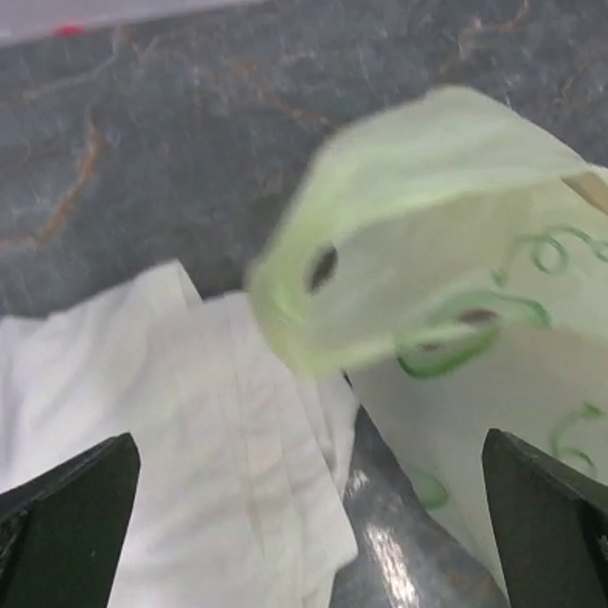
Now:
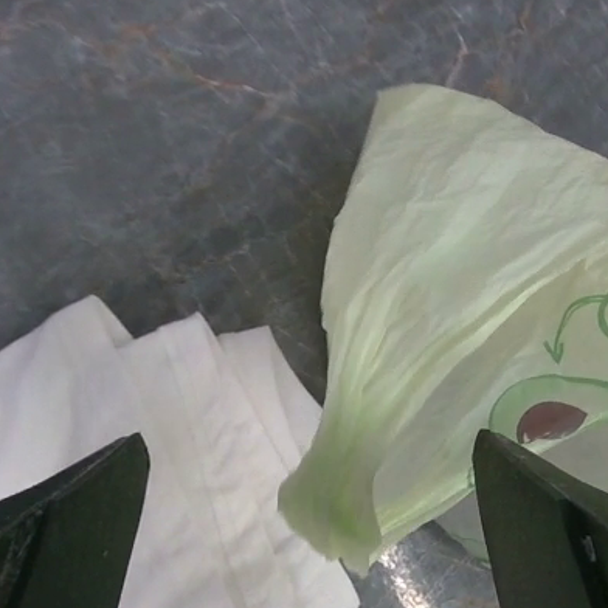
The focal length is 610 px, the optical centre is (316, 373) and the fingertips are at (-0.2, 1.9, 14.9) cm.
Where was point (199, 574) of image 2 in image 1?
[226, 496]
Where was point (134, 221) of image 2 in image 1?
[217, 212]
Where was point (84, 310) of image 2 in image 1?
[168, 272]
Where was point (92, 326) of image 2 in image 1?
[172, 286]
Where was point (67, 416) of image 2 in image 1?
[143, 352]
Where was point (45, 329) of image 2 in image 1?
[136, 283]
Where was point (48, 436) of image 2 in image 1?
[127, 364]
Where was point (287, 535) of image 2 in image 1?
[304, 480]
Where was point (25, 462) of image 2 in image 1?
[106, 381]
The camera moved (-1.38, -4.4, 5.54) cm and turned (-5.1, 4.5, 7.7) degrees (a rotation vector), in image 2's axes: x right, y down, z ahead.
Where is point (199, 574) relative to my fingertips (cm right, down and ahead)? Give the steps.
Same point in image 1: (226, 496)
Lens distortion: small
Corrected for the turn = (226, 496) rotated by (5.1, -4.5, -7.7) degrees = (192, 456)
Parallax in y = 456 - 574 = -118 px
Pixels from centre = 456 - 373 = 83 px
Depth = (focal length · move down - pixels from centre · move ahead) / parallax = (610 · (-4.4) - 83 · 5.54) / (-118) = (-2684 - 459.82) / (-118) = -3143.82 / (-118) = 26.6 cm
Right of the camera = (x - centre x) · depth / focal length = (199 - 316) · 26.6 / 610 = -5.1 cm
Down from the camera = (y - centre y) · depth / focal length = (574 - 373) · 26.6 / 610 = 8.8 cm
From the fingertips = (right, down, depth) - fingertips = (-5.1, 8.8, 26.6) - (-0.2, 1.9, 14.9) = (-4.9, 6.9, 11.7) cm
Would closing now pinch that exact spot? no
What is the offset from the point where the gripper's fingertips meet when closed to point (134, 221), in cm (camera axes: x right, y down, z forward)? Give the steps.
Same point in image 1: (217, 212)
Lens distortion: small
Corrected for the turn = (217, 212) rotated by (5.1, -4.5, -7.7) degrees = (138, 168)
Parallax in y = 168 - 221 = -53 px
Pixels from centre = 168 - 373 = -205 px
Depth = (focal length · move down - pixels from centre · move ahead) / parallax = (610 · (-4.4) - (-205) · 5.54) / (-53) = (-2684 - (-1135.7)) / (-53) = -1548.3 / (-53) = 29.2 cm
Right of the camera = (x - centre x) · depth / focal length = (134 - 316) · 29.2 / 610 = -8.7 cm
Down from the camera = (y - centre y) · depth / focal length = (221 - 373) · 29.2 / 610 = -7.3 cm
From the fingertips = (right, down, depth) - fingertips = (-8.7, -7.3, 29.2) - (-0.2, 1.9, 14.9) = (-8.5, -9.2, 14.3) cm
Would closing now pinch that exact spot? no
